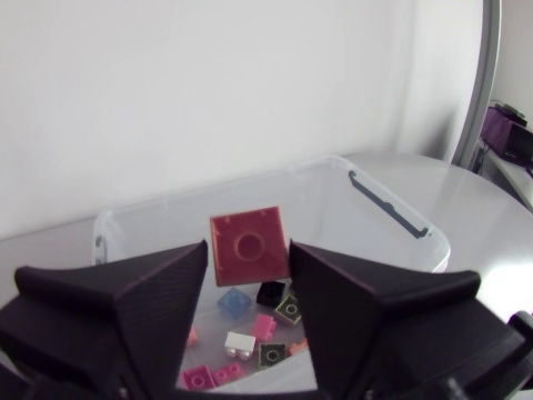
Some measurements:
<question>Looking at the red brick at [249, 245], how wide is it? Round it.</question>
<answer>roughly 3 cm</answer>
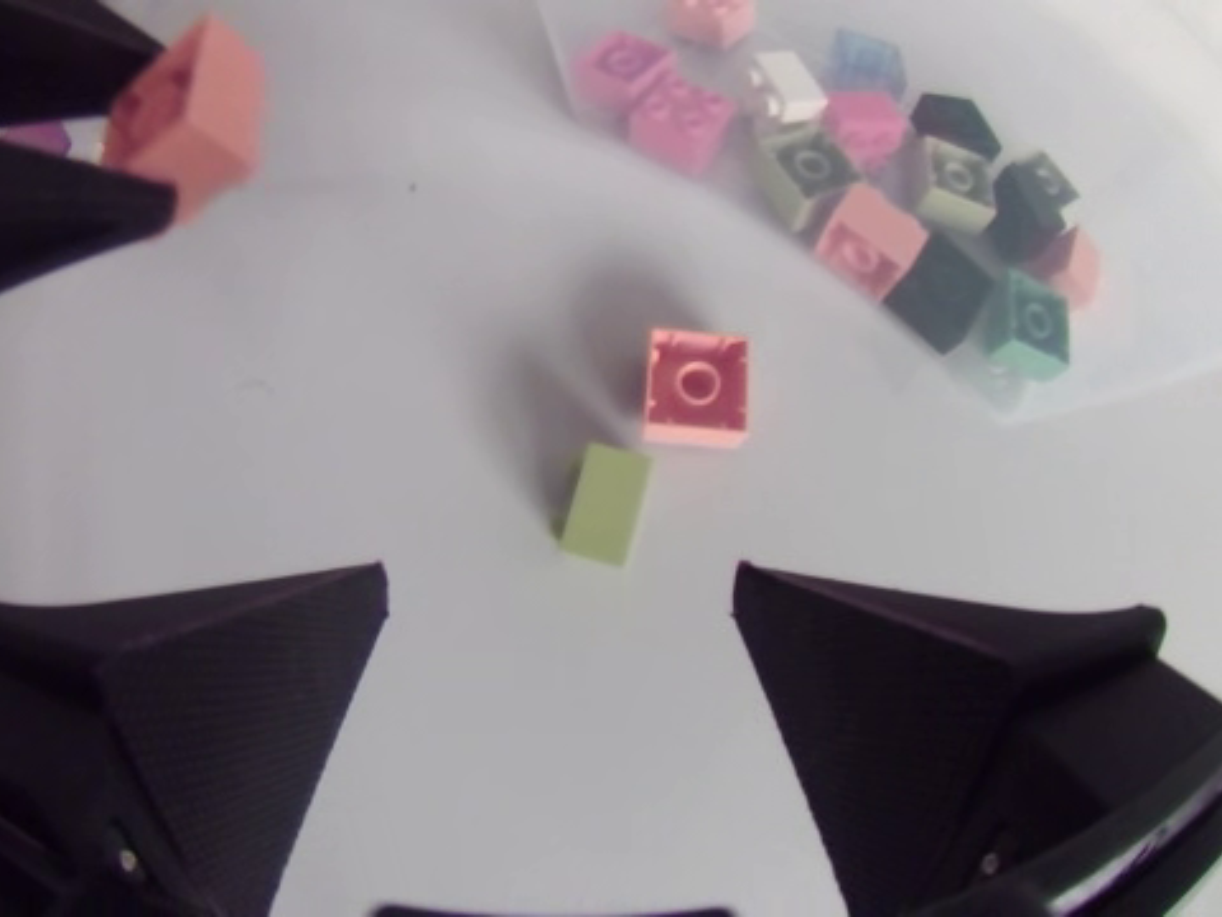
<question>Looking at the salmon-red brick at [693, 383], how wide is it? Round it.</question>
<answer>roughly 3 cm</answer>
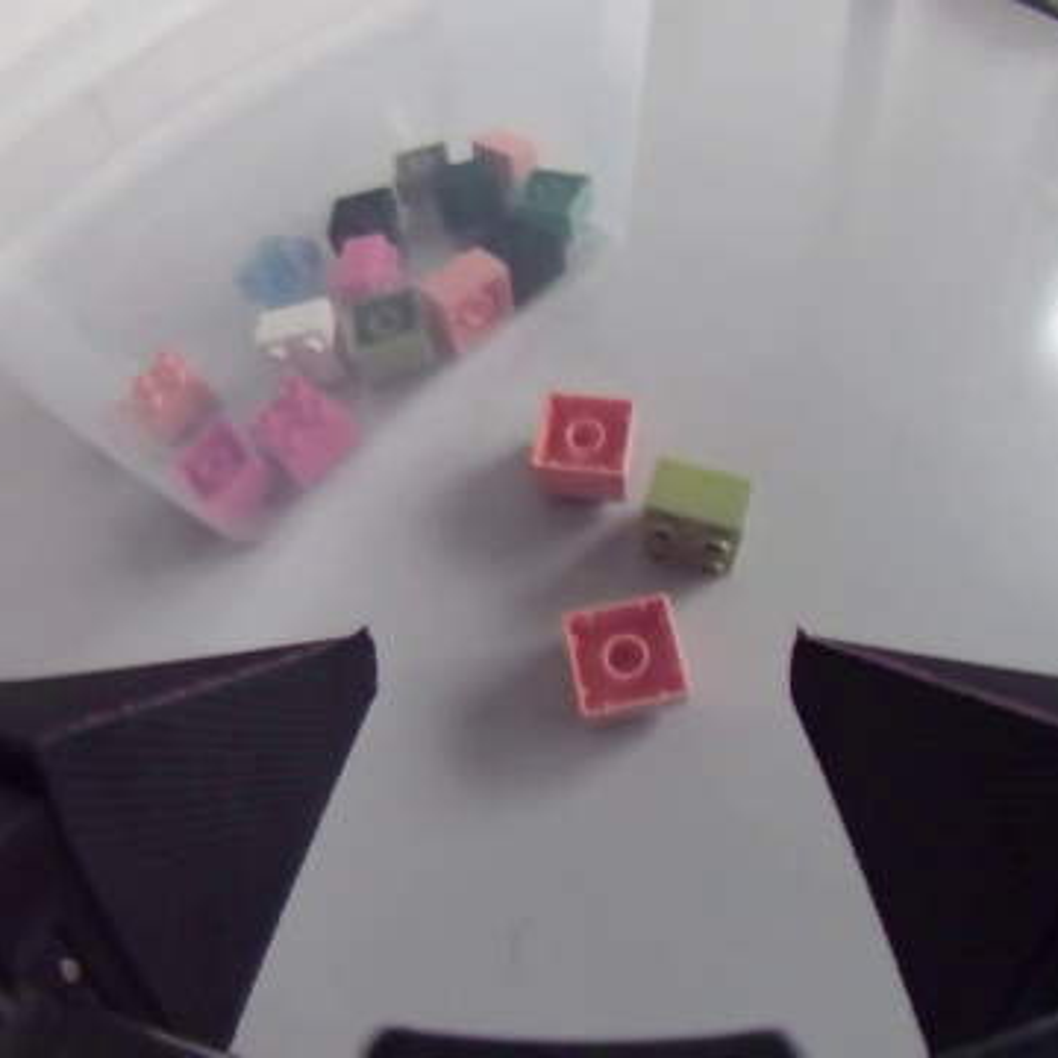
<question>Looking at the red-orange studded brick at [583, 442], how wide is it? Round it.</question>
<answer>roughly 3 cm</answer>
